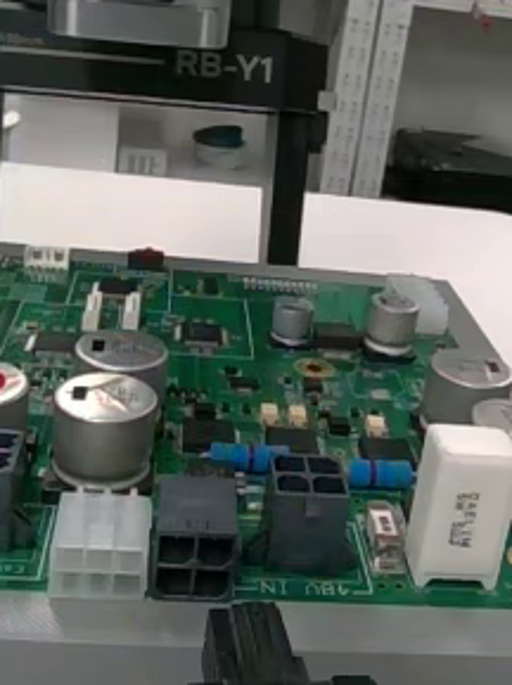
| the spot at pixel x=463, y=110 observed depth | 279.6 centimetres. |
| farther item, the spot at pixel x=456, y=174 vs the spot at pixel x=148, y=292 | The spot at pixel x=456, y=174. |
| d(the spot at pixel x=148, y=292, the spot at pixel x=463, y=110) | 271.7 centimetres. |
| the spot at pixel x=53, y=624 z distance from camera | 14.0 centimetres. |
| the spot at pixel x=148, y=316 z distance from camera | 24.3 centimetres. |
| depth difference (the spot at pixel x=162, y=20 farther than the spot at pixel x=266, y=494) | 3.9 centimetres. |
